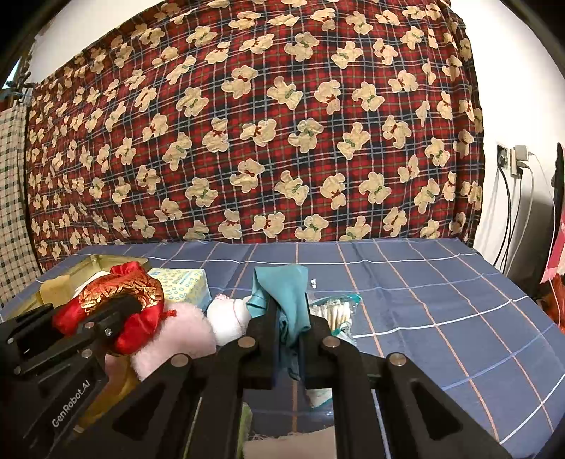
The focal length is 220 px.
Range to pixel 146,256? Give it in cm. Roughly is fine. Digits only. 44
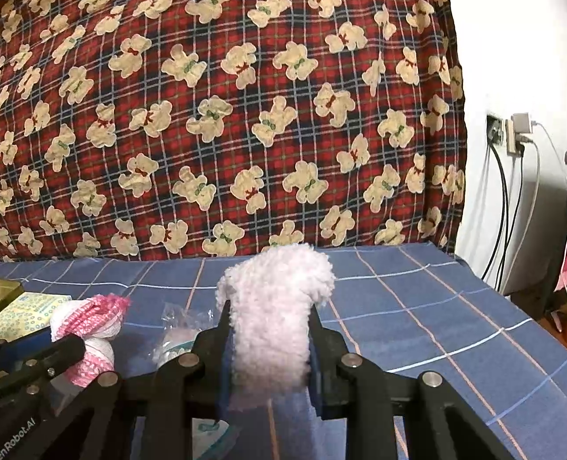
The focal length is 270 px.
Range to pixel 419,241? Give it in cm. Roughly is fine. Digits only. 52
